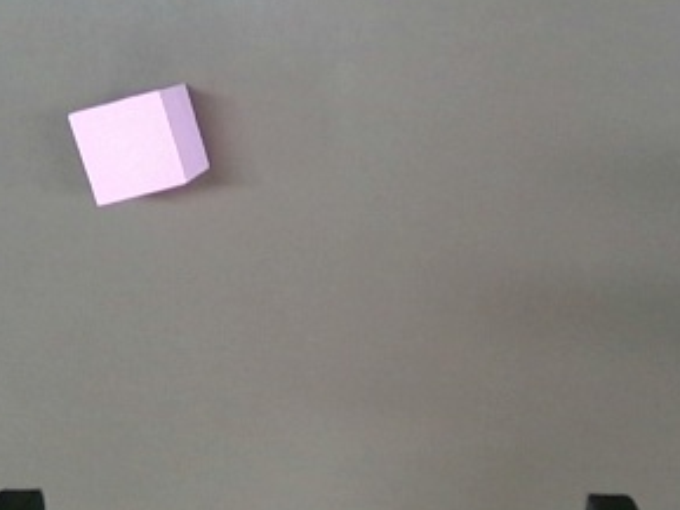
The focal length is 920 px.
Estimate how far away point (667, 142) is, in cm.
59.5
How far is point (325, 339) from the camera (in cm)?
64.0
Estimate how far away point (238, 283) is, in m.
0.637
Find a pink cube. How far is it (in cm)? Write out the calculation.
Location: (142, 139)
Endpoints: (83, 161), (198, 129)
Apparent size = sqrt((198 - 83)**2 + (161 - 129)**2) = 119 px
Real size ~ 7.6 cm
Depth = focal length * real size / apparent size = 920 * 7.6 / 119 = 58.8 cm
